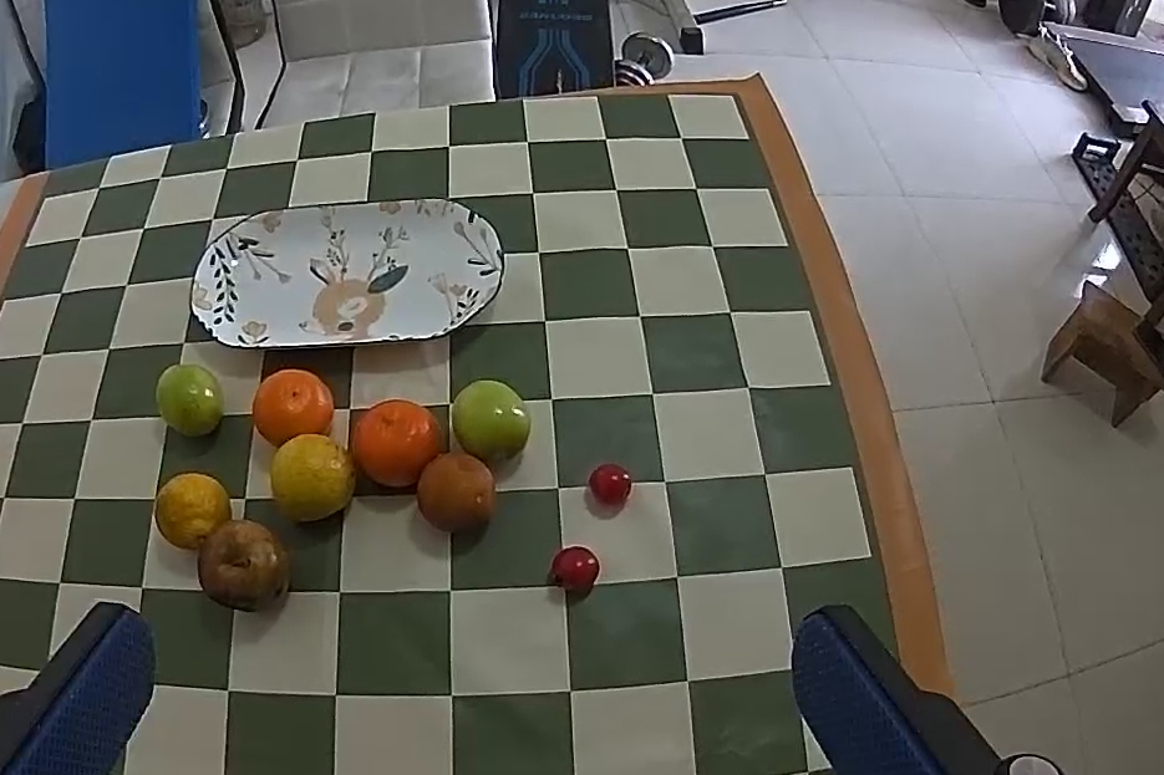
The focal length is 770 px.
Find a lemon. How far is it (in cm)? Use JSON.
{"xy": [191, 508], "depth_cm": 52.8}
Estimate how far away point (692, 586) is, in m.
0.51
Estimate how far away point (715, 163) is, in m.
0.71
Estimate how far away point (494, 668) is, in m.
0.49
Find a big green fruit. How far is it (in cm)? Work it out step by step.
Location: (488, 417)
Endpoints: (477, 381), (502, 457)
Size in pixels = √((502 - 477)² + (457 - 381)²) = 80 px
Actual size ≈ 5.7 cm
Distance from the camera = focal length · actual size / size in pixels = 770 · 5.7 / 80 = 54.9 cm
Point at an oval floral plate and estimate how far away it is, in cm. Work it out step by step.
Location: (364, 271)
Endpoints: (193, 283), (502, 263)
Size in pixels = √((502 - 193)² + (283 - 263)²) = 310 px
Actual size ≈ 27.4 cm
Distance from the camera = focal length · actual size / size in pixels = 770 · 27.4 / 310 = 68.1 cm
